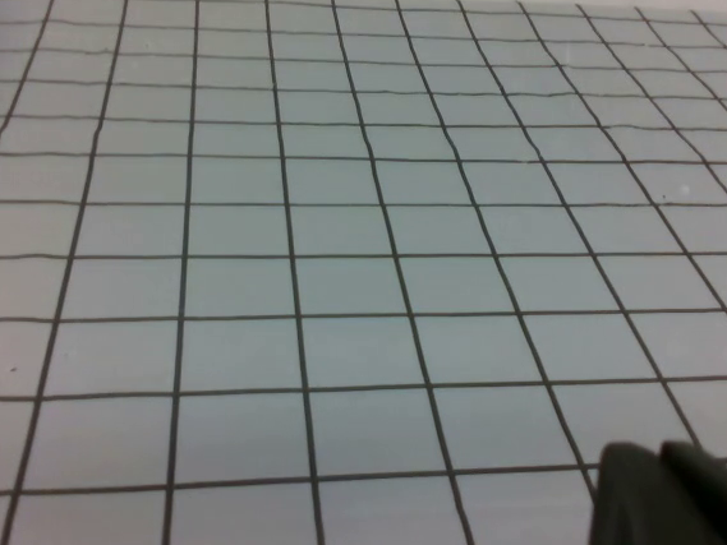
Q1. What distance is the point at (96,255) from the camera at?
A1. 32.7 cm

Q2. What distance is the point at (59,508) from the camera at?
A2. 23.9 cm

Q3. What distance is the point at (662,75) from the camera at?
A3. 52.9 cm

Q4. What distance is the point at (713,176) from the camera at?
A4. 44.0 cm

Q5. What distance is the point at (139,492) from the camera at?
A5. 24.7 cm

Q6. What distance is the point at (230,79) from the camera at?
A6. 45.5 cm

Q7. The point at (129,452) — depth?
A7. 25.7 cm

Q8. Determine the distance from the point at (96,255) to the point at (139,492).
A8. 11.9 cm

